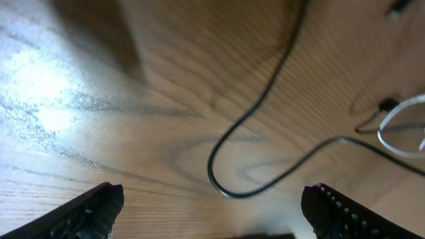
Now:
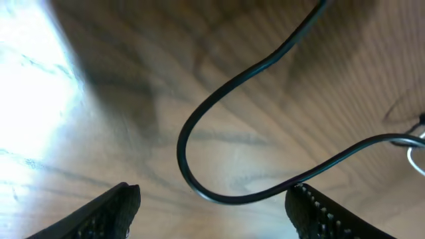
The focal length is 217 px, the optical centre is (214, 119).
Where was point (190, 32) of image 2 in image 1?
[202, 76]
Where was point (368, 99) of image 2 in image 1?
[331, 99]
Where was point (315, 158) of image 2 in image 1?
[300, 147]
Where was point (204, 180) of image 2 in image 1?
[215, 171]
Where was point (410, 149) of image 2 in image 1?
[379, 133]
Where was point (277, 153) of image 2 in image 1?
[268, 145]
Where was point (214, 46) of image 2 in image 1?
[216, 82]
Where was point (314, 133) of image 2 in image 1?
[294, 128]
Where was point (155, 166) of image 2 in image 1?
[180, 164]
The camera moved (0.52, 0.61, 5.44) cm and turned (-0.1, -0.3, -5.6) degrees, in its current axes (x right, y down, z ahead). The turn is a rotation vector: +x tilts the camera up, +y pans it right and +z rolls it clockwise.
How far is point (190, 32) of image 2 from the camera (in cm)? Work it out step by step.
Match in image 1: (202, 76)
Lens distortion: small
With the camera's turn undone = (202, 76) rotated by (0.1, 0.3, 5.6) degrees = (207, 75)
Parallax in y = 75 - 32 = 43 px
Pixels from centre = 75 - 119 = -44 px
Depth = (focal length · move down - pixels from centre · move ahead) / parallax = (217 · 0.61 - (-44) · 5.44) / 43 = (132.37 - (-239.36)) / 43 = 371.73 / 43 = 8.6 cm
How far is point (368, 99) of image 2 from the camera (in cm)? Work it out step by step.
Match in image 1: (331, 99)
Lens distortion: small
With the camera's turn undone = (331, 99) rotated by (0.1, 0.3, 5.6) degrees = (334, 110)
Parallax in x = 334 - 368 = -34 px
Pixels from centre = 334 - 214 = 120 px
Depth = (focal length · move right - pixels from centre · move ahead) / parallax = (217 · 0.52 - 120 · 5.44) / (-34) = (112.84 - 652.8) / (-34) = -539.96 / (-34) = 15.9 cm
